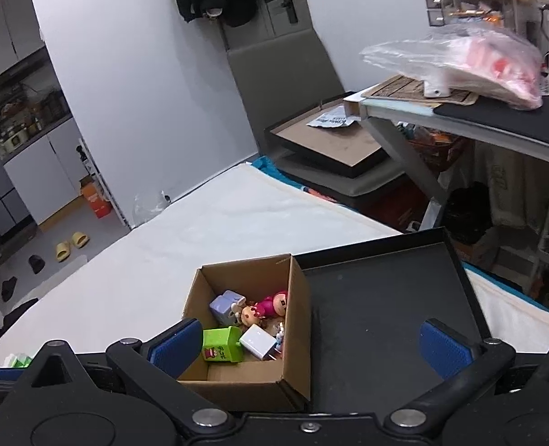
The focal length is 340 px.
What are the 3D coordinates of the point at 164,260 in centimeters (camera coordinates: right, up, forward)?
(-25.0, -8.1, 73.6)

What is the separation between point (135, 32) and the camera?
1412mm

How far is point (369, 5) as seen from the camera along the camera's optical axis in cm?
86.3

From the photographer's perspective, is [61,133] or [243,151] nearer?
[243,151]

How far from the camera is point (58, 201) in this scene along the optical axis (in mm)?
2471

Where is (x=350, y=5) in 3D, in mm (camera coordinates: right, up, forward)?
(227, 719, 923)

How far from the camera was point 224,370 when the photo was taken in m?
0.441

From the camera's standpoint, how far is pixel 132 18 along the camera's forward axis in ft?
4.489

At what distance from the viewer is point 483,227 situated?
0.771 m

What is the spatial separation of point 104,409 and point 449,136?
877 mm

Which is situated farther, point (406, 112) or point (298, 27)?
point (298, 27)

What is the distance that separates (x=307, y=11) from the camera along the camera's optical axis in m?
1.090

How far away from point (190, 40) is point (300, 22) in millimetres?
720

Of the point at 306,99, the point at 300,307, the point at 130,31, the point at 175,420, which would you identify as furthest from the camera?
the point at 130,31

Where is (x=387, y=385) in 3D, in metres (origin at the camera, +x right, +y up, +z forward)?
(0.136, -0.201, 0.365)

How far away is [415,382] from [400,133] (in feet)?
1.541

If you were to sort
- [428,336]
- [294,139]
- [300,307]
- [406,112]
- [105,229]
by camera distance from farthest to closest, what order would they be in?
[105,229] → [294,139] → [406,112] → [300,307] → [428,336]

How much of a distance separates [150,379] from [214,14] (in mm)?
1563

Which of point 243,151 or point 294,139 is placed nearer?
point 294,139

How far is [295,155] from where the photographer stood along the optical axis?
101.9 centimetres

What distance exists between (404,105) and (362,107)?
84 millimetres

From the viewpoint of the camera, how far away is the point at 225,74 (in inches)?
69.43

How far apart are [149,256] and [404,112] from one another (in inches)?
24.87
